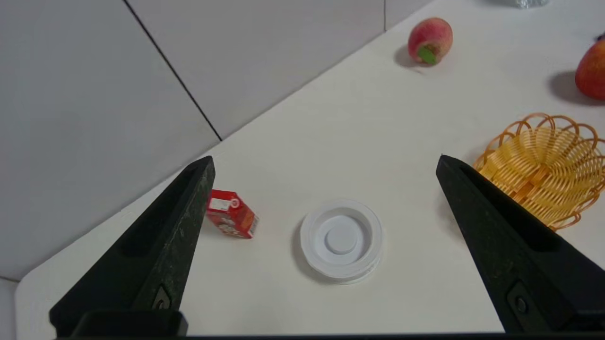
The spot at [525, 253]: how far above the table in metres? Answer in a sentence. Measured up from the table, the spot at [525, 253] is at 0.311 m.
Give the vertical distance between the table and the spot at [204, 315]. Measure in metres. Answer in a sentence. The spot at [204, 315] is 0.000 m above the table.
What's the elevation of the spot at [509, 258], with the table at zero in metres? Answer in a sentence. Relative to the table, the height of the spot at [509, 258] is 0.304 m.
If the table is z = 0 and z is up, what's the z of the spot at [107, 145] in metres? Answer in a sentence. Measured up from the table, the spot at [107, 145] is at 0.115 m.
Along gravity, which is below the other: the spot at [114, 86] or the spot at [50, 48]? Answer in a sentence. The one that's lower is the spot at [114, 86].
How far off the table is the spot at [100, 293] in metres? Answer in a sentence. The spot at [100, 293] is 0.339 m above the table.
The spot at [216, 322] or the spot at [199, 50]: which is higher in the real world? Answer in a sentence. Of the spot at [216, 322] and the spot at [199, 50], the spot at [199, 50] is higher.
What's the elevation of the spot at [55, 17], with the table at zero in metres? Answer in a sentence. Relative to the table, the height of the spot at [55, 17] is 0.278 m.
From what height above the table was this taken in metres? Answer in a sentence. The camera is 0.396 m above the table.
